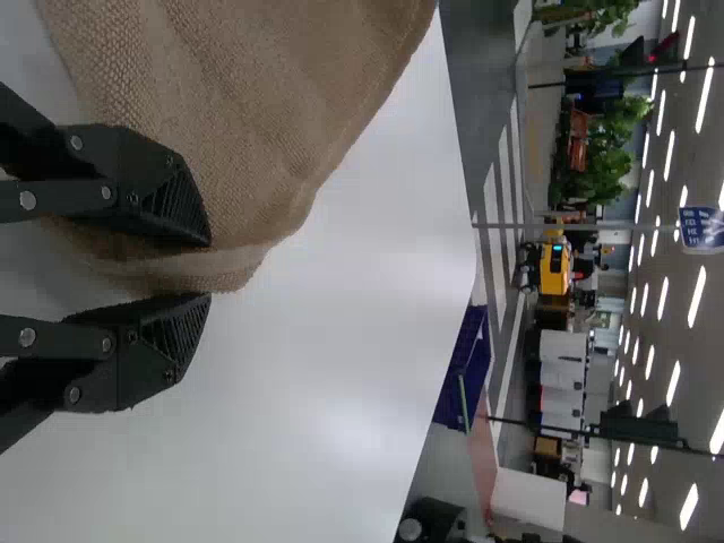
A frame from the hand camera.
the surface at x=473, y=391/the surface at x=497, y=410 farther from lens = surface at x=497, y=410
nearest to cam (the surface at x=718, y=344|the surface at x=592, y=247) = surface at x=718, y=344
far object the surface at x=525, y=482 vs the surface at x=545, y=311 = surface at x=545, y=311
